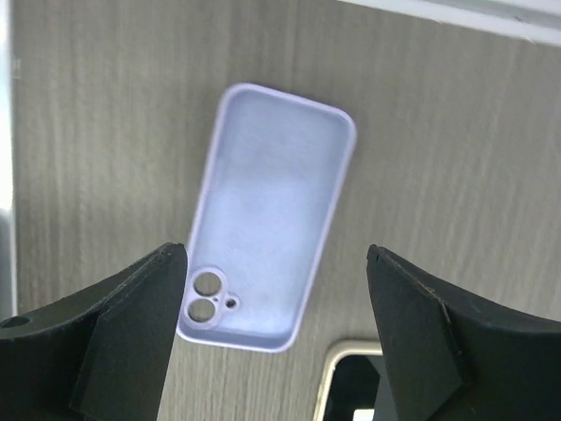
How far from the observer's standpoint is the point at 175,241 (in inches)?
8.57

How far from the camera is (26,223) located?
0.203 metres

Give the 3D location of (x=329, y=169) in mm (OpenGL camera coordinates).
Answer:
(29, 24, -218)

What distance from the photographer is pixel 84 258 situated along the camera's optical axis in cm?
21.2

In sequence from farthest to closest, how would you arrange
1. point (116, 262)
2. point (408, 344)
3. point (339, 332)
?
point (339, 332) > point (116, 262) > point (408, 344)

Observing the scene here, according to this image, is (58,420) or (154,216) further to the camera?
(154,216)

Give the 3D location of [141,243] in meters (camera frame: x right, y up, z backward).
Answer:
(-0.080, -0.019, -0.215)

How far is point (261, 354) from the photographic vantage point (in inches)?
9.47

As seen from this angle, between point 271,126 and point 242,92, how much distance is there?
0.079 ft

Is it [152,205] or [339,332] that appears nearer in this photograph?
[152,205]

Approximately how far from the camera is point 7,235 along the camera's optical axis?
0.203 meters

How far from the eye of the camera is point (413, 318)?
0.097 meters

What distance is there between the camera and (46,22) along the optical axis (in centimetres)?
18.6

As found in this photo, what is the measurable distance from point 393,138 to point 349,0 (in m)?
0.081

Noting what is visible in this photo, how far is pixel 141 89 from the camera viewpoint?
199 mm

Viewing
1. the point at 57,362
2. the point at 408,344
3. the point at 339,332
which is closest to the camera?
the point at 57,362

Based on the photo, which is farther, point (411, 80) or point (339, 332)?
point (339, 332)

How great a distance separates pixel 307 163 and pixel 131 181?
0.099 metres

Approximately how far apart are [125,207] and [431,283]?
0.169 m

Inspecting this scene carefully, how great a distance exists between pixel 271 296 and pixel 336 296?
45 millimetres

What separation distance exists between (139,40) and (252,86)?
63mm

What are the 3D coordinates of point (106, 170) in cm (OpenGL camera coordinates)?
(-9.5, 2.2, -20.4)

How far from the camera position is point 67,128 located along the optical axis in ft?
0.646
